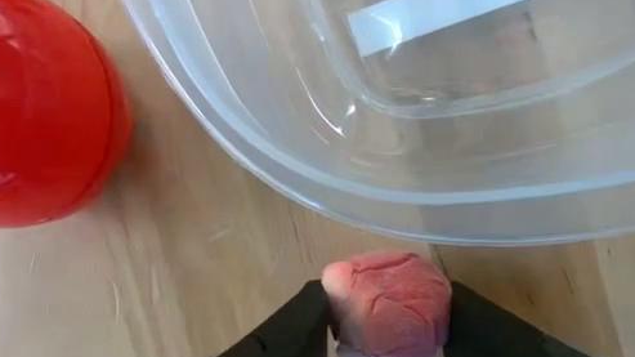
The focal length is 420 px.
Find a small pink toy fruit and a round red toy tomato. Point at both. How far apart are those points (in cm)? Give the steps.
Small pink toy fruit: at (388, 308), depth ≈ 9.2 cm
Round red toy tomato: at (16, 112), depth ≈ 8.3 cm
Gap across the image ≈ 8.6 cm
Depth gap = 9.2 - 8.3 = 0.9 cm
Distance = sqrt(gap across the image^2 + depth gap^2) = sqrt(8.6^2 + 0.9^2) = 8.6 cm
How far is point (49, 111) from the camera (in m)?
0.086
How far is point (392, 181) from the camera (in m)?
0.113
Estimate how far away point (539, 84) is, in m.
0.112
